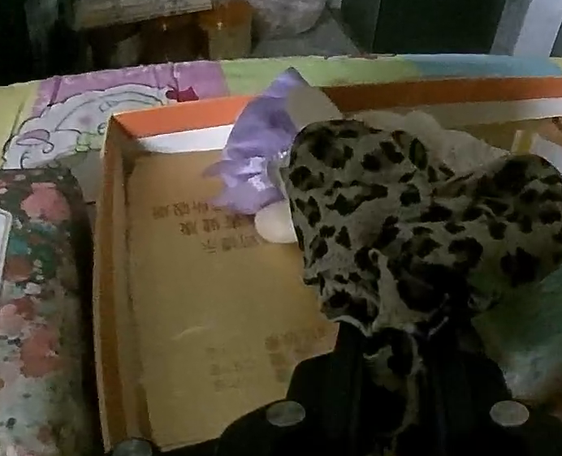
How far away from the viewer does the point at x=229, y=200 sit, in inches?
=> Around 8.2 inches
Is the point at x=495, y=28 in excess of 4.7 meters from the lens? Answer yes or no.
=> No
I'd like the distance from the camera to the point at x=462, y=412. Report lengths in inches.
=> Around 3.0 inches
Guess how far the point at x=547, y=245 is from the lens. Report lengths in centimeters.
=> Around 10.6 centimeters
